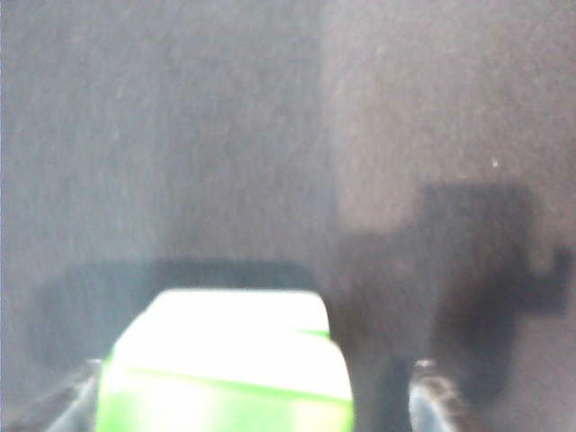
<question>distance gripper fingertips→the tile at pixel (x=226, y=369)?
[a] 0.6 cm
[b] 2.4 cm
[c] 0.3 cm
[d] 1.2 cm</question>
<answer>[b] 2.4 cm</answer>
